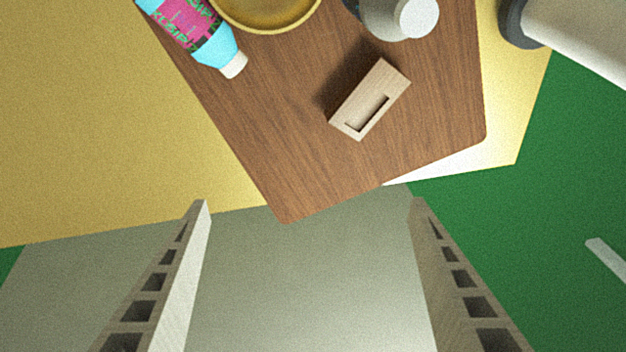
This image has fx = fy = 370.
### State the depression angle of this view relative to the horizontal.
52 degrees.

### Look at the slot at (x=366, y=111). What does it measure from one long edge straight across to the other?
1 inch.

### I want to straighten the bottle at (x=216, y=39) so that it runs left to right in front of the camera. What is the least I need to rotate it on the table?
52 degrees.

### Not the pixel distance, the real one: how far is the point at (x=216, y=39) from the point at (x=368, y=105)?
8 inches.

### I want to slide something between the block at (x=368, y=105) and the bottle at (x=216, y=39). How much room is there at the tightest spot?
5 inches.

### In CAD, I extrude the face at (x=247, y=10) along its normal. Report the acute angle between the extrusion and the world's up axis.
41 degrees.

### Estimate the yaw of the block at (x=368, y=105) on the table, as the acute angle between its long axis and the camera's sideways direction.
52 degrees.

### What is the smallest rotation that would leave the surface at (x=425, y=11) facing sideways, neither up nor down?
90 degrees.

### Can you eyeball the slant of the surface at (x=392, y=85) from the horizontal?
0 degrees.

